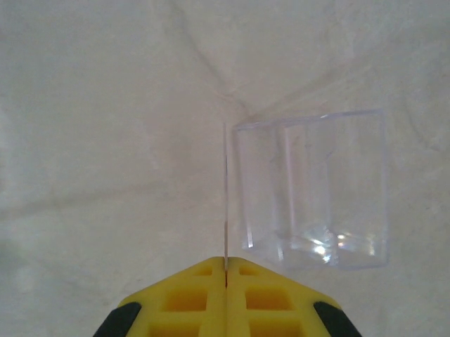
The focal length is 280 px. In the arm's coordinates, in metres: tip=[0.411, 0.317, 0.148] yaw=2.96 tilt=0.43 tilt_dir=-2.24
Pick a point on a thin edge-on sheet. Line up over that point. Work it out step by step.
Thin edge-on sheet: at (225, 197)
Where the gripper would land: (190, 201)
Error right in the picture ~ 0.028 m
Error up in the picture ~ 0.003 m
Picture right, in the arm's axes = (cos(yaw), sin(yaw)) = (cos(2.96), sin(2.96)) = (-0.984, 0.181)
Picture up, in the arm's axes = (-sin(yaw), cos(yaw)) = (-0.181, -0.984)
Move = error right * picture right + error up * picture up = 0.028 * (-0.984, 0.181) + 0.003 * (-0.181, -0.984) = (-0.028, 0.002) m
New position = tip + move = (0.411, 0.317) + (-0.028, 0.002) = (0.383, 0.319) m
Length of the move = sqrt((-0.028)**2 + 0.002**2) = 0.028 m
Lined up before the move (within 0.02 m)? 0.028 >= 0.02, so no
